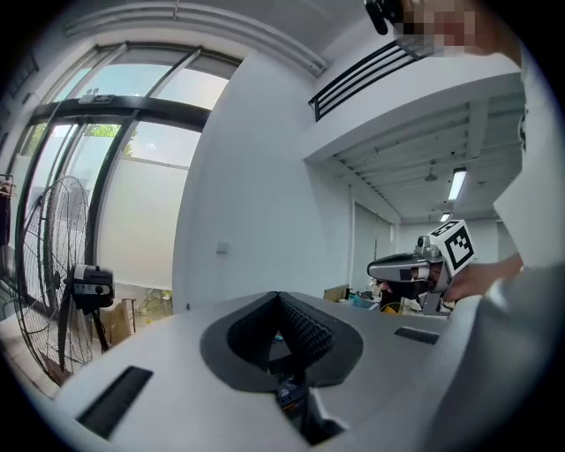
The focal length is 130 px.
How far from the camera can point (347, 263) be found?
195.7 cm

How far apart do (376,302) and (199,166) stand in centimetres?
262.6

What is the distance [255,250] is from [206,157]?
892 millimetres

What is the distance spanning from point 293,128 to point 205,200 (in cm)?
139.8

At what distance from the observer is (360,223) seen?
2621 millimetres

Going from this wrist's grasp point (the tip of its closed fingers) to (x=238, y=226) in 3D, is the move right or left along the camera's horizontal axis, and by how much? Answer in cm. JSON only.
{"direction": "left", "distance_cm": 35.1}

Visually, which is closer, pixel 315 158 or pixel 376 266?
pixel 376 266

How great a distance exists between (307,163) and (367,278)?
3019 millimetres

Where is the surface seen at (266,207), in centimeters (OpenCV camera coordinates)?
(-13.0, -17.6, 122.1)

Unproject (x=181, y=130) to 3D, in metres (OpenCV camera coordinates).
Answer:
(-1.059, -1.041, 1.046)

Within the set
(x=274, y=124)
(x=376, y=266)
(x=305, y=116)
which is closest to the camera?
(x=376, y=266)

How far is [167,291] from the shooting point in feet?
3.02

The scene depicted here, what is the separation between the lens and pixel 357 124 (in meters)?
0.92

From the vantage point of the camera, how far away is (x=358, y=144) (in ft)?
4.62

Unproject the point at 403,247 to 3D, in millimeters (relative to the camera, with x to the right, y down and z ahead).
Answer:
(4934, 830, 4165)

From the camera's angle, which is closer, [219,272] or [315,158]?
[219,272]

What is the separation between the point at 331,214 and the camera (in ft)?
5.78

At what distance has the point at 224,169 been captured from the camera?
102.7 centimetres

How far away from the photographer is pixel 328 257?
5.529 ft

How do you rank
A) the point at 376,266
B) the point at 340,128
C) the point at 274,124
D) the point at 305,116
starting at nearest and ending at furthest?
the point at 376,266
the point at 340,128
the point at 274,124
the point at 305,116

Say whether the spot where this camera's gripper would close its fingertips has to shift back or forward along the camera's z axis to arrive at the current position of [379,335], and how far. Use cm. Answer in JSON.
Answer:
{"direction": "back", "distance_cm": 6.7}

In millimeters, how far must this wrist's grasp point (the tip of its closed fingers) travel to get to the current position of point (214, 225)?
1009

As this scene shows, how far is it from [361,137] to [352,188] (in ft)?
3.91

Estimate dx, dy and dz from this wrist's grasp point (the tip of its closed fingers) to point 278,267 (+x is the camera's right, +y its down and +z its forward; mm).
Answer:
(-24, 346, 1149)

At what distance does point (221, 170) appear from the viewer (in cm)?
100.9

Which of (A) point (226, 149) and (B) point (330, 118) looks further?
(B) point (330, 118)

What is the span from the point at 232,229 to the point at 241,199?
10.50 inches
